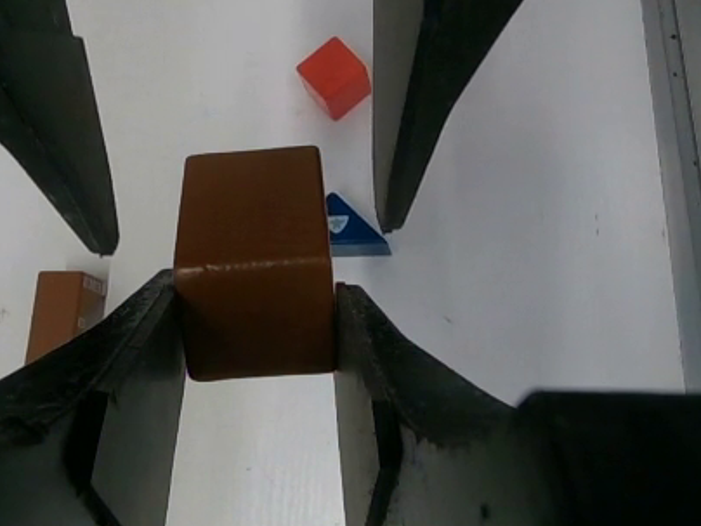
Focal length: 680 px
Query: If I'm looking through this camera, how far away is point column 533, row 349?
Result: 354 millimetres.
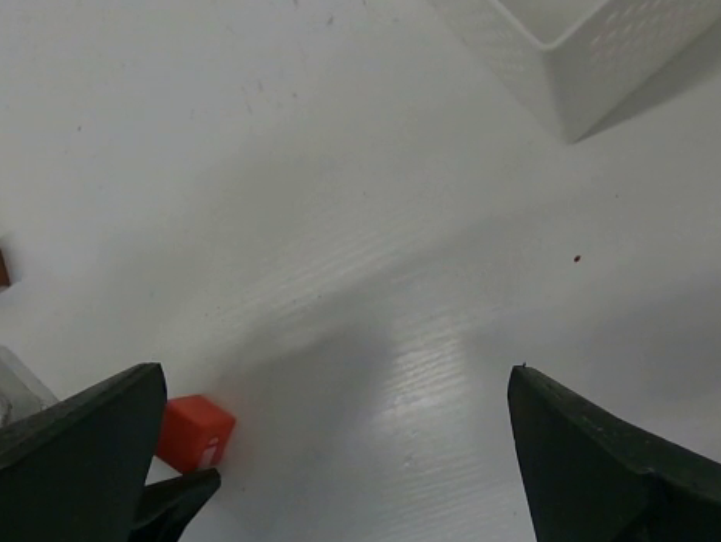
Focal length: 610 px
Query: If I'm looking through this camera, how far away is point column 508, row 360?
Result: 274 millimetres.
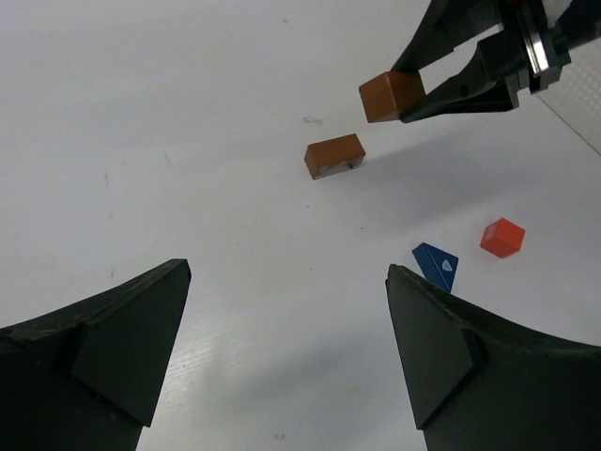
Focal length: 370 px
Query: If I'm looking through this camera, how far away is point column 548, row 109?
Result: 522 millimetres.
